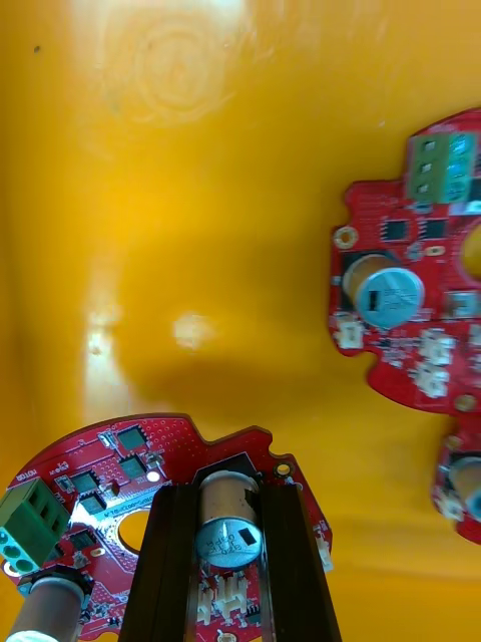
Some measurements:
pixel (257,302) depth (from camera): 13 centimeters.
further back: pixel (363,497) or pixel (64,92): Pixel (363,497).
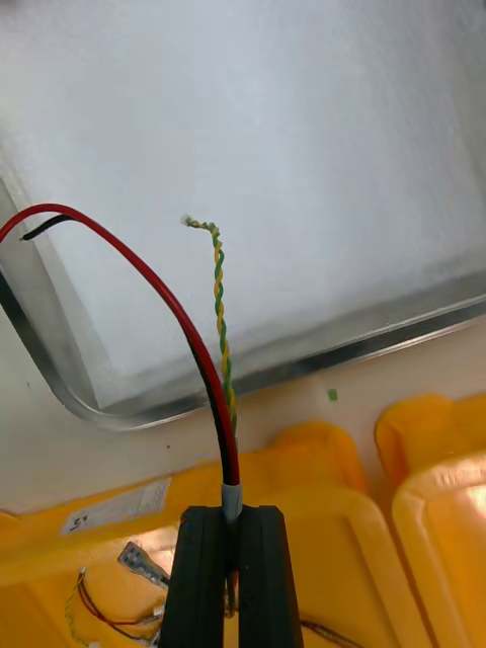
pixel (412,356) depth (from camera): 22 centimeters.
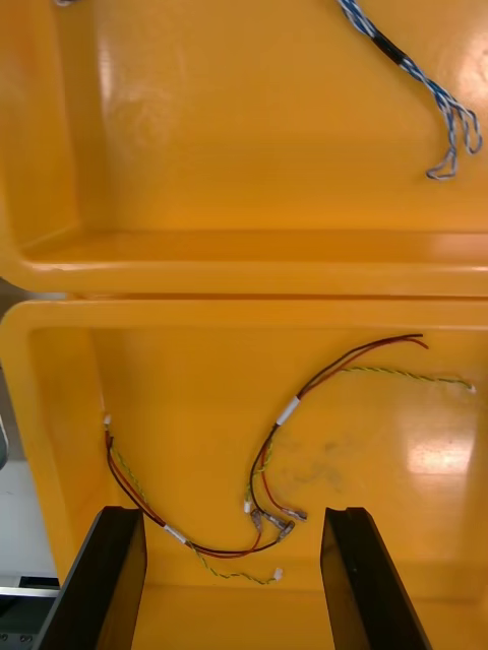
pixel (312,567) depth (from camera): 33 centimeters.
